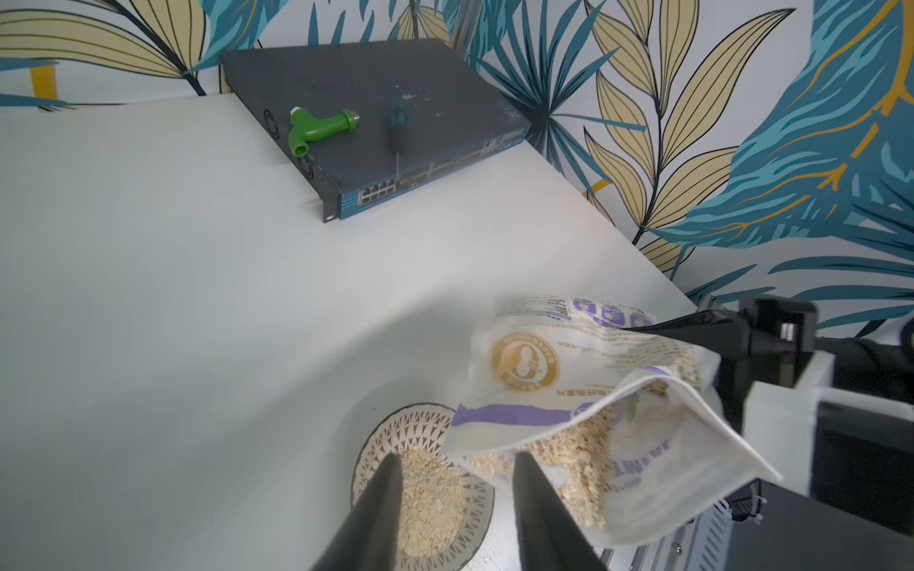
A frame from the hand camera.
The camera's distance to the small round white lattice-patterned bowl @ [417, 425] comes out to 0.290 meters.
Measured against the claw, the bag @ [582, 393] lies right.
The off-center distance of the small round white lattice-patterned bowl from the gripper centerline is 0.035 meters to the left.
